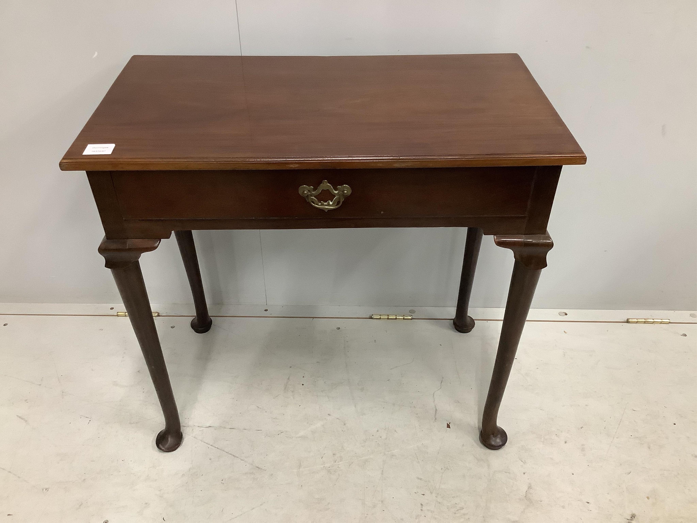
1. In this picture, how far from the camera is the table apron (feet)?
4 feet.
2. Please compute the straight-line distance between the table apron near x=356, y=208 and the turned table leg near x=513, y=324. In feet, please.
1 foot.
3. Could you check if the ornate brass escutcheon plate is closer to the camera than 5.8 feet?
Yep.
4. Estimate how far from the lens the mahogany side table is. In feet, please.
4 feet.
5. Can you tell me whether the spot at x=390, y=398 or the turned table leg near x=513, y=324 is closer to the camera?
The turned table leg near x=513, y=324.
